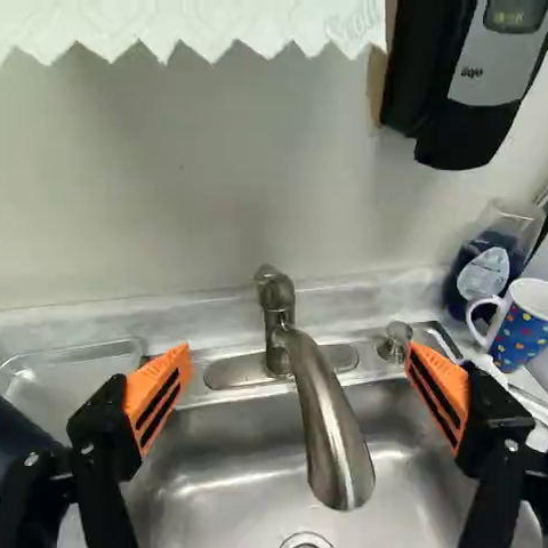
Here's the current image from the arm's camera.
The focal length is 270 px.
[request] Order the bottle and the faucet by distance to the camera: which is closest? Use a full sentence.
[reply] Of the bottle and the faucet, the camera is closer to the faucet.
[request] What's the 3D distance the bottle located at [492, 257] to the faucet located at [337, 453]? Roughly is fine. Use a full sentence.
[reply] The vector from the bottle located at [492, 257] to the faucet located at [337, 453] has a length of 37 cm.
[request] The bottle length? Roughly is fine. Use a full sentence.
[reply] The overall length of the bottle works out to 21 cm.
